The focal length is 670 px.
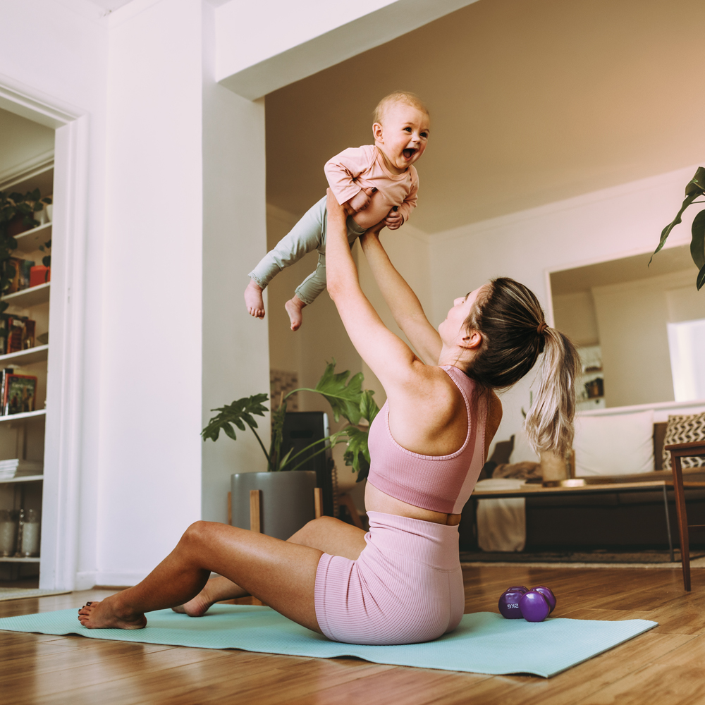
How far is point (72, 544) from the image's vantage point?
10.3ft

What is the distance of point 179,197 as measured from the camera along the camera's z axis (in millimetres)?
3215

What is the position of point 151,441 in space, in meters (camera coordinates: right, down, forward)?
(-0.92, 0.41, 3.10)

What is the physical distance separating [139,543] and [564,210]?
4.74 meters

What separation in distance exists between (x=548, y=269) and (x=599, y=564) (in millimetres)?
3086

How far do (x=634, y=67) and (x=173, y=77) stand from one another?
9.30ft

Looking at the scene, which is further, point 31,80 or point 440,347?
point 31,80

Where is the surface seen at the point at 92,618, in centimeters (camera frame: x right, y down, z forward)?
(-71, 73, 185)

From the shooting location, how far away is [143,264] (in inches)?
130

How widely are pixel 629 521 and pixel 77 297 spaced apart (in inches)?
142

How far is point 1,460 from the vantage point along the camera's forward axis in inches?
164

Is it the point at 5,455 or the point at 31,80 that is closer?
the point at 31,80

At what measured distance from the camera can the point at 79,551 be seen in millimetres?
3164

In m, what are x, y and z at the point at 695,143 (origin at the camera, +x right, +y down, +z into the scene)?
(2.64, -1.61, 5.20)

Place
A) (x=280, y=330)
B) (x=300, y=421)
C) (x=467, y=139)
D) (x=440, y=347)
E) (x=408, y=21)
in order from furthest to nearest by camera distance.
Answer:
(x=280, y=330), (x=467, y=139), (x=300, y=421), (x=408, y=21), (x=440, y=347)

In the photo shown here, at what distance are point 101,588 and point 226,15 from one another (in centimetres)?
285

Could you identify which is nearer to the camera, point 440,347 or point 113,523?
point 440,347

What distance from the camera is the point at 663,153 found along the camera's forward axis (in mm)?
5309

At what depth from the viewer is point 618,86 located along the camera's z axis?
4.43m

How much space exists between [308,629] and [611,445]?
151 inches

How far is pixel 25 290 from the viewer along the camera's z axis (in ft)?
13.4

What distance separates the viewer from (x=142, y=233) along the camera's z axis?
11.0ft

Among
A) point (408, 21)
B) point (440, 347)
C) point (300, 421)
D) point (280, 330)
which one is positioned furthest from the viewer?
point (280, 330)
